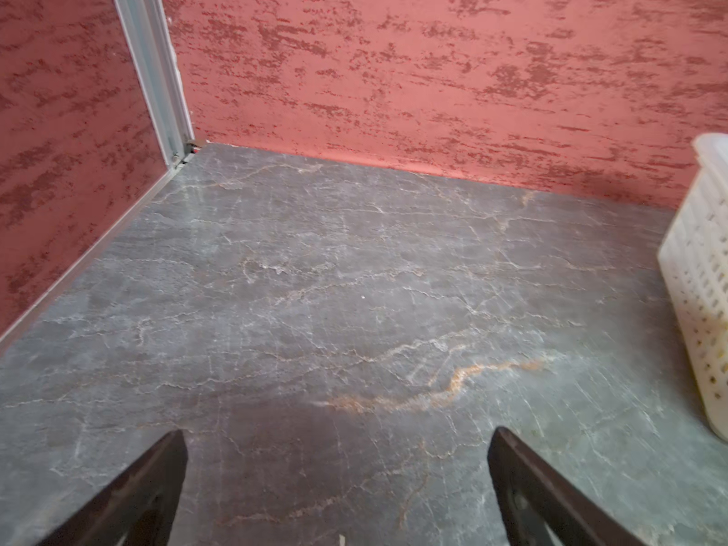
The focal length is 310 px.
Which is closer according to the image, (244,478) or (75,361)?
(244,478)

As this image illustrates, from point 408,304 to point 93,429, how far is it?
224 millimetres

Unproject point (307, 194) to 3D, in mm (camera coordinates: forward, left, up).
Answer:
(348, 67, 84)

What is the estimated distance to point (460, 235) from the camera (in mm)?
334

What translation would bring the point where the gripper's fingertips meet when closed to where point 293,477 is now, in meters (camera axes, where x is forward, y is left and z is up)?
(0.072, 0.030, -0.054)

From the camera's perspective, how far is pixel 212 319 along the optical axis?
22.3 centimetres

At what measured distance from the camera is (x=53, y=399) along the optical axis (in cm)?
16.9

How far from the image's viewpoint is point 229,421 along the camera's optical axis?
178 mm

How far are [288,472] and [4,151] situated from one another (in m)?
0.318

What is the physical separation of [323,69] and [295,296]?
0.907ft

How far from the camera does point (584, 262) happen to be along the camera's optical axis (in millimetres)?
331

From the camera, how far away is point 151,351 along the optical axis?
0.199 m

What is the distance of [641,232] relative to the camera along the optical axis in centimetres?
38.1

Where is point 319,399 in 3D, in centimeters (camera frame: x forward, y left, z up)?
(19.6, 3.0, -7.6)

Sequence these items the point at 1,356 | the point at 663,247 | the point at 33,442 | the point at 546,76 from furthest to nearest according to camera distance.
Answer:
the point at 546,76 → the point at 663,247 → the point at 1,356 → the point at 33,442

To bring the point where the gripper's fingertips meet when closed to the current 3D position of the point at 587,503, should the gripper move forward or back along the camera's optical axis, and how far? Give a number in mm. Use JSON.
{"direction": "back", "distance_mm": 24}

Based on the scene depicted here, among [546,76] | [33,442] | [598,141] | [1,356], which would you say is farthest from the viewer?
[598,141]

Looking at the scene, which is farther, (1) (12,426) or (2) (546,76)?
(2) (546,76)

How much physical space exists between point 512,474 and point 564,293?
25.5cm

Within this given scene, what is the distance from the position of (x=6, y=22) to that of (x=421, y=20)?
0.367m

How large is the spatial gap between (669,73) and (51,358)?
60.9 cm

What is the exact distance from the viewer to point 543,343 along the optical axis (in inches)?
9.96

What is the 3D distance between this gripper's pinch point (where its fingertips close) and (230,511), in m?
0.103

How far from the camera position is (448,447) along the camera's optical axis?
19.0 cm

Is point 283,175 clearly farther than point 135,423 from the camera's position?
Yes

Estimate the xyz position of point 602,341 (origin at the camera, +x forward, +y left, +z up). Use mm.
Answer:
(264, -189, -51)

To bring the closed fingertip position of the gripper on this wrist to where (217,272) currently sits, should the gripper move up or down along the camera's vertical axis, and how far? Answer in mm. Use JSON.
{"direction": "up", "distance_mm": 51}
